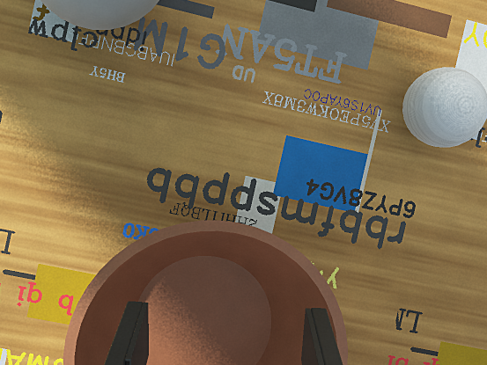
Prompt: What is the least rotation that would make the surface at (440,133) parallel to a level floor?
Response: 52 degrees

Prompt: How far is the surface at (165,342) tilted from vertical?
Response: 90 degrees

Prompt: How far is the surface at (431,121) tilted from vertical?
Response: 39 degrees

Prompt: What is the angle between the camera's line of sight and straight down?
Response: 9 degrees

